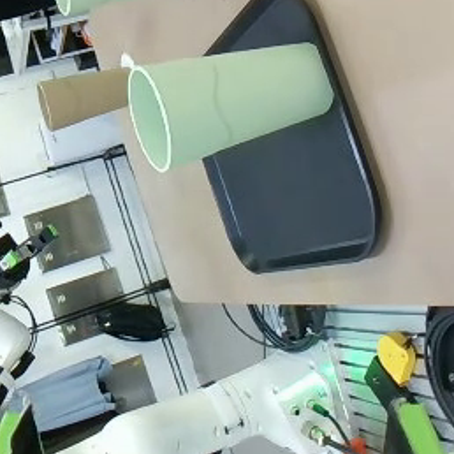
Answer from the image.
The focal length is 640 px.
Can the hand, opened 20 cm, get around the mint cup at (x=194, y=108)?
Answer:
Yes
